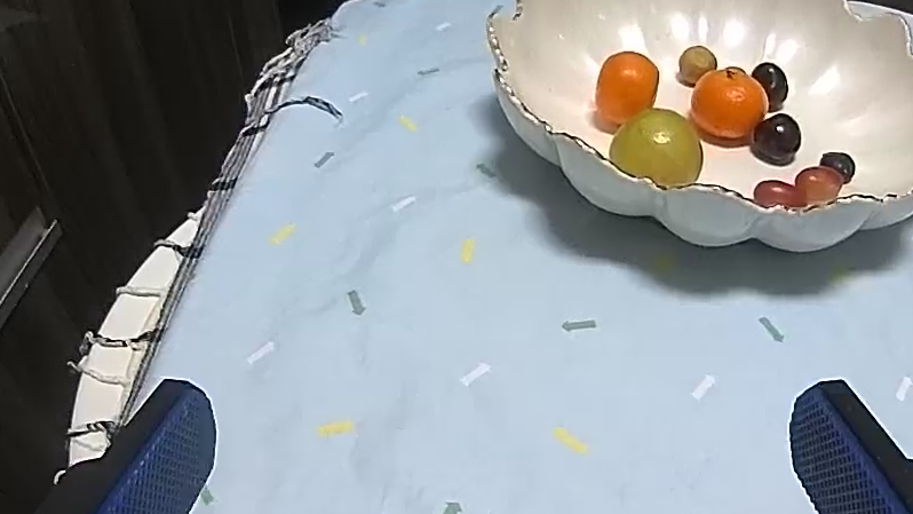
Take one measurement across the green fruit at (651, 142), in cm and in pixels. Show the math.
True size ≈ 4.5 cm
Edge pixels: (618, 131), (702, 161)
Size in pixels = √((702 - 618)² + (161 - 131)²) = 89 px
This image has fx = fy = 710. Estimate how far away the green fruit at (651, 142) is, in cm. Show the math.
Distance from the camera = focal length · true size / size in pixels = 710 · 4.5 / 89 = 35.9 cm
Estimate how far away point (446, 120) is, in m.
0.429
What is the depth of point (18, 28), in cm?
38.8
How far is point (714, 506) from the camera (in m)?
0.236
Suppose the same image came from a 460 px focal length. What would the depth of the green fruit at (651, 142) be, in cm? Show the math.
Distance from the camera = focal length · true size / size in pixels = 460 · 4.5 / 89 = 23.3 cm
